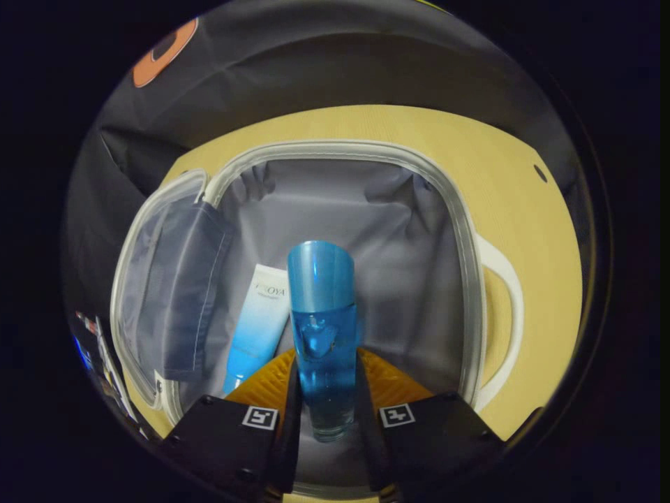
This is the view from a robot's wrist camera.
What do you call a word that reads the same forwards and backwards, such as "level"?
A word like that is called a palindrome.
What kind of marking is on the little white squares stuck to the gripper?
They have black-and-white blocky patterns, like the square tags a camera can recognise.
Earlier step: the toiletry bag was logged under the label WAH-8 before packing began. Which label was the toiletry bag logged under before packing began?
It was logged under the label WAH-8.
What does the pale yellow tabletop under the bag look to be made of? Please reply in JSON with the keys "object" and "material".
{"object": "tabletop", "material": "wood or wood-look laminate"}
What's the depth to the blue bottle located at (323, 336) in cm? Reply in plain English.
In camera coordinates, the blue bottle located at (323, 336) has a depth of 10.5 cm.
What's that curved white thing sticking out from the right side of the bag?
It's the bag's carrying handle.
